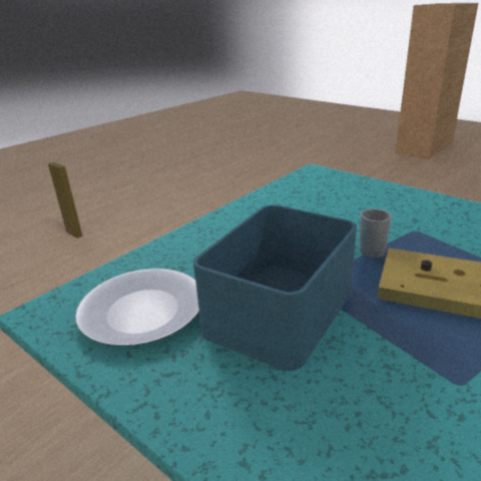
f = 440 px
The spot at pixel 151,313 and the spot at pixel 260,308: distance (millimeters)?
256 mm
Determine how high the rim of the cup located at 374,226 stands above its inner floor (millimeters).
85 mm
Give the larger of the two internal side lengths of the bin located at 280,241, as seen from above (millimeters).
245 mm
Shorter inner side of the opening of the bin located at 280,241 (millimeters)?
179 mm
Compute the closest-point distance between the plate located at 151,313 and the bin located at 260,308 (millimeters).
15 mm
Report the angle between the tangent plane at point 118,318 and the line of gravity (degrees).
90°
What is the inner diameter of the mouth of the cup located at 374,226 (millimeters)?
55 mm
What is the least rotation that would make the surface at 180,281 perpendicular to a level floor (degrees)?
67°
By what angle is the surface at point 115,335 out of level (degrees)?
20°
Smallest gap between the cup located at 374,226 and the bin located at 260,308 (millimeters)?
121 mm
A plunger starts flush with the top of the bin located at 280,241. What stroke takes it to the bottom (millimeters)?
137 mm
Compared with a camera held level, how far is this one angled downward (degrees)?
29°
